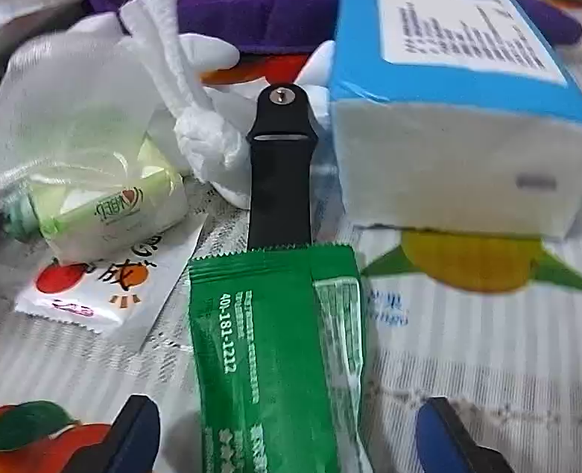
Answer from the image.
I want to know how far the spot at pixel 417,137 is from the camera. The spot at pixel 417,137 sits about 13.4 centimeters away.
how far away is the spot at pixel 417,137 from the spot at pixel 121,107 Just about 11.9 centimeters.
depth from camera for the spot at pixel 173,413 About 12.5 centimeters from the camera.
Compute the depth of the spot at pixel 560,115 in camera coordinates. Its depth is about 11.9 centimeters.
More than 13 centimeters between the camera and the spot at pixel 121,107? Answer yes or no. yes
